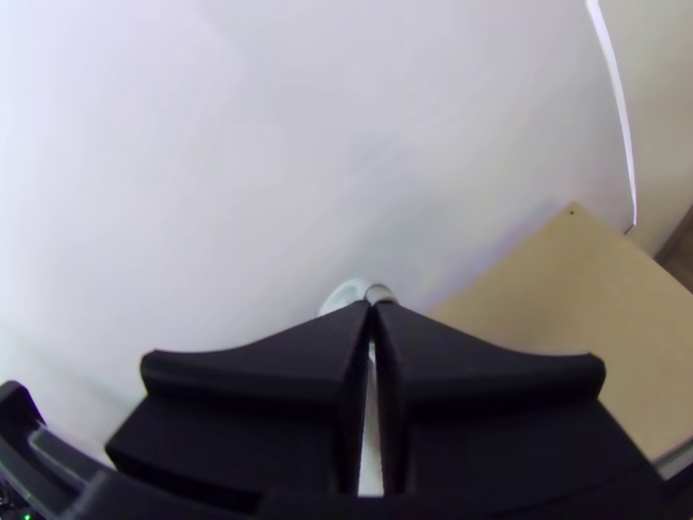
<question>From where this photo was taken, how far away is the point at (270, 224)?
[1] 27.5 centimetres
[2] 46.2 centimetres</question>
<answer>2</answer>
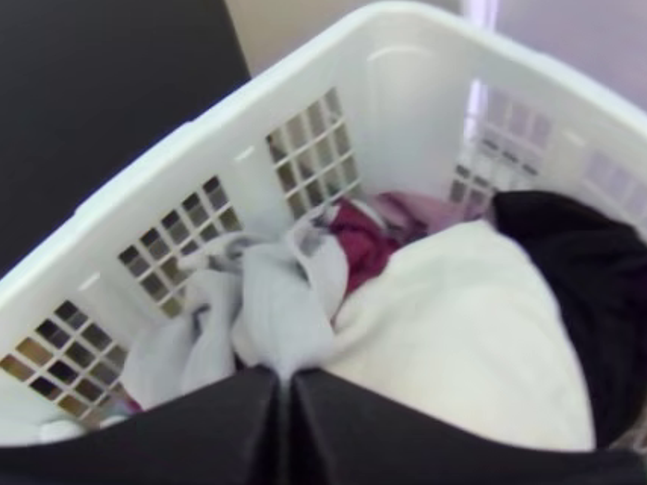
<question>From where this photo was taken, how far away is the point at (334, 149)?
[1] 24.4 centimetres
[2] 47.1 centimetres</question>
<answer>2</answer>
